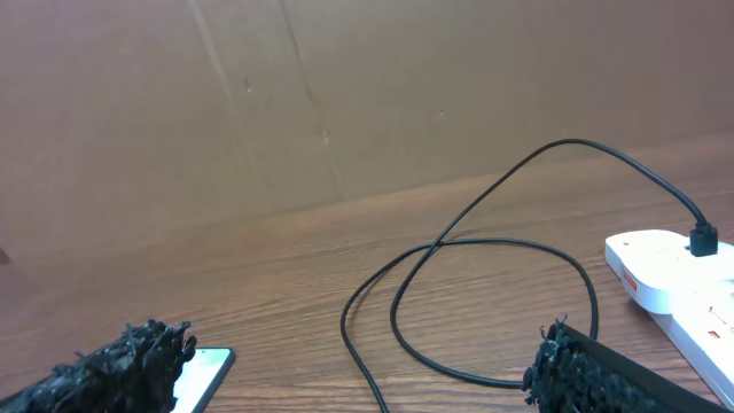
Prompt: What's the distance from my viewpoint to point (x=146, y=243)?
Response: ~29.1 inches

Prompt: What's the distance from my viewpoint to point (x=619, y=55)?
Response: ~19.9 inches

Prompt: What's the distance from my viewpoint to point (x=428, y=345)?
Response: ~12.9 inches

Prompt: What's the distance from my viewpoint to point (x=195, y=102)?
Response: ~24.7 inches

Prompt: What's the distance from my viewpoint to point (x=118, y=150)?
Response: ~27.2 inches

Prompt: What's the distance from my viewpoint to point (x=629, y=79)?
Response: ~20.4 inches

